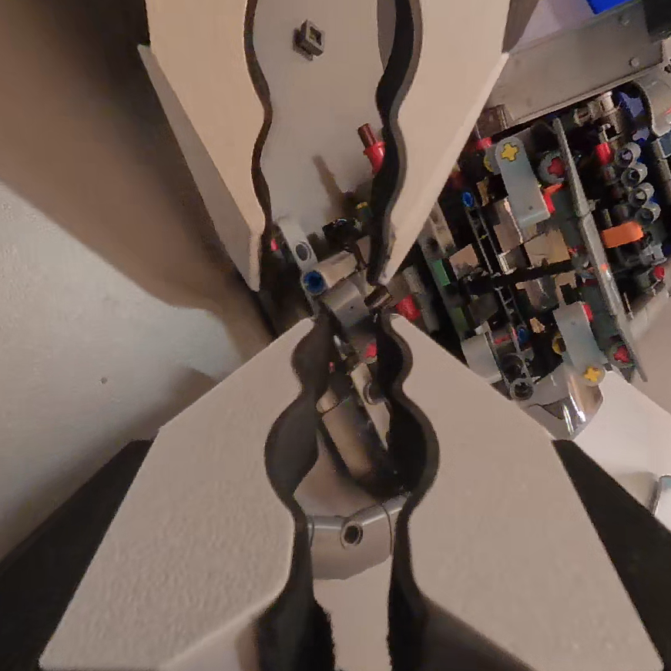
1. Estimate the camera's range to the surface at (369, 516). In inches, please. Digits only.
6.2
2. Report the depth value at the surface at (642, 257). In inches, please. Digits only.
10.2
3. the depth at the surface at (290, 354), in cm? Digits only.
11.5
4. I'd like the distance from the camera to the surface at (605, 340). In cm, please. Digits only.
16.8
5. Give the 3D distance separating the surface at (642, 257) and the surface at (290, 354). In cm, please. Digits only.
20.1
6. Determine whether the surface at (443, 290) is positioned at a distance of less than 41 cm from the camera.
Yep
